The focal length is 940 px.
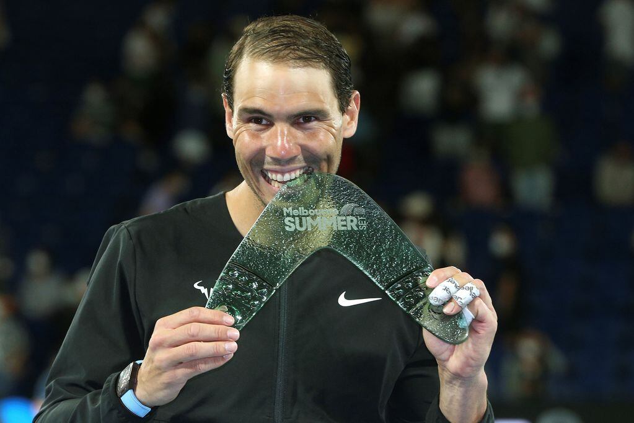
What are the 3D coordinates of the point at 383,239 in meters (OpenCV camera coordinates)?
(0.17, 0.07, 2.36)

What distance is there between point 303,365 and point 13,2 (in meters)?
11.8

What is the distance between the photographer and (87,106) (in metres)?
10.8

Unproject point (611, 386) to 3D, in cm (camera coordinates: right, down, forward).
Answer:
(271, 160, 863)

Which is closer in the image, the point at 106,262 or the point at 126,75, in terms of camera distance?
the point at 106,262

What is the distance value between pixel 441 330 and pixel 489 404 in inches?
12.2

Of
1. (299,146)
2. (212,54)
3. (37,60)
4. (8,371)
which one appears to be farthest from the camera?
(37,60)

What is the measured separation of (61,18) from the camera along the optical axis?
12930 millimetres

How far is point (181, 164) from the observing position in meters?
10.3

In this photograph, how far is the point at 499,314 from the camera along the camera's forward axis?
8.45 metres

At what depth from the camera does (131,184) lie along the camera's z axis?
10555mm

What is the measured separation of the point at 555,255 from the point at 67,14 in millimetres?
7451

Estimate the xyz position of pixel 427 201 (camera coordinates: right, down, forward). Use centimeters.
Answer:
(102, -9, 866)

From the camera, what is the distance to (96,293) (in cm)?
237

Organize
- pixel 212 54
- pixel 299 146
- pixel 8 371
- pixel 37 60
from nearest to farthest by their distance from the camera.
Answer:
pixel 299 146
pixel 8 371
pixel 212 54
pixel 37 60

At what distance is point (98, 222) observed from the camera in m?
10.2

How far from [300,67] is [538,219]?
25.9ft

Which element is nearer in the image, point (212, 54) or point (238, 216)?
point (238, 216)

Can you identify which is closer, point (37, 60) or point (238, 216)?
point (238, 216)

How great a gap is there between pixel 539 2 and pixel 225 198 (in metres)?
9.52

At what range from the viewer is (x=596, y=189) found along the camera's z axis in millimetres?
10469

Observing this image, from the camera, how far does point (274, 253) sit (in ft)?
7.47

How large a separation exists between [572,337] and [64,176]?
19.1 ft
